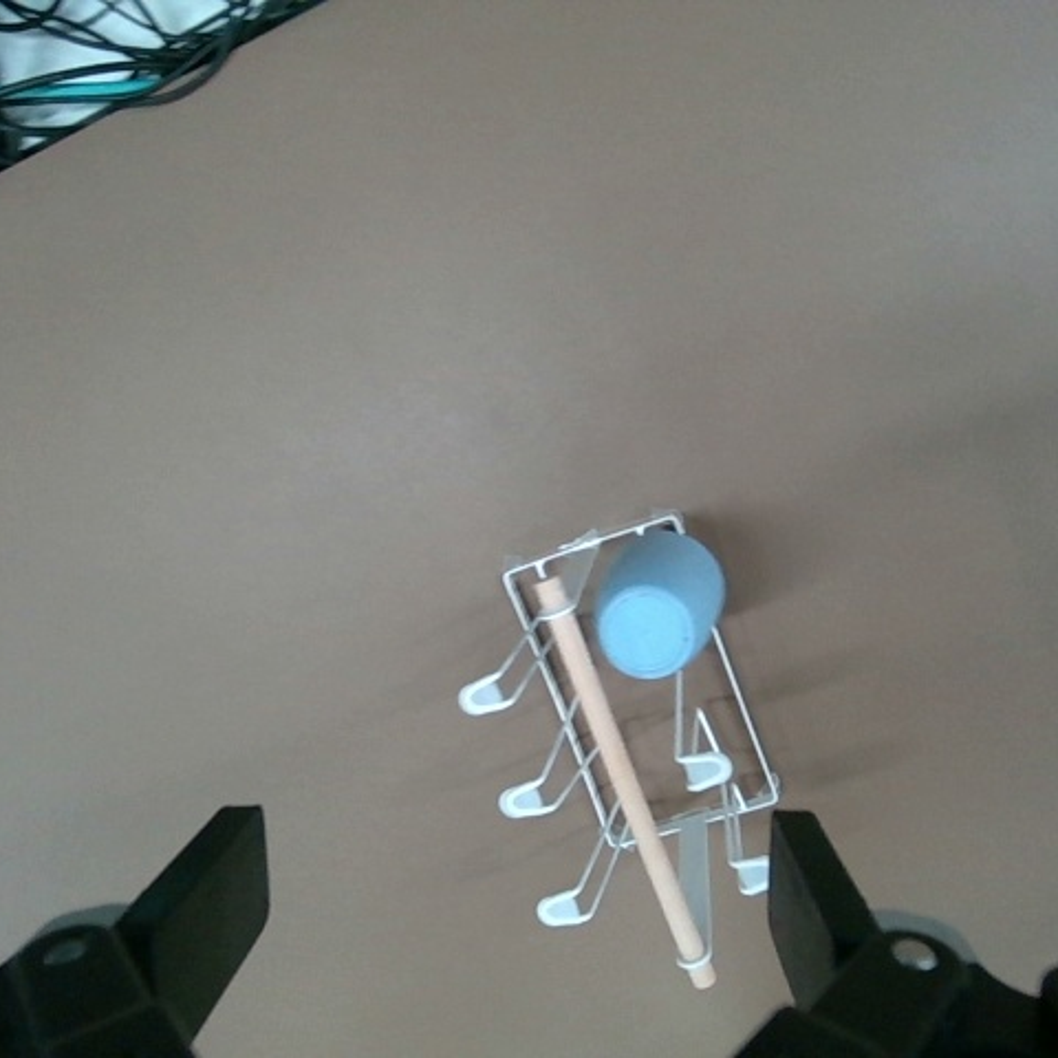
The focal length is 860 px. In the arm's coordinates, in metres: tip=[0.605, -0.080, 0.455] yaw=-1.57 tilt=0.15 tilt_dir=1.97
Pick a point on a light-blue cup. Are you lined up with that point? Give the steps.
Light-blue cup: pixel (664, 585)
Where the gripper would land: (635, 561)
Gap right in the image ≈ 0.018 m
Gap up in the image ≈ -0.008 m
Image right, in the arm's axes = (cos(yaw), sin(yaw)) = (cos(-1.57), sin(-1.57)) = (0.001, -1.000)
Image up, in the arm's axes = (-sin(yaw), cos(yaw)) = (1.000, 0.001)
Move = gap right · image right + gap up · image up = 0.018 · (0.001, -1.000) + (-0.008) · (1.000, 0.001) = (-0.008, -0.018) m
New position = tip + move = (0.605, -0.080) + (-0.008, -0.018) = (0.597, -0.098) m
Length of the move = √((-0.008)² + (-0.018)²) = 0.01970 m
Lined up (within 0.02 m)? 0.01970 < 0.02, so yes
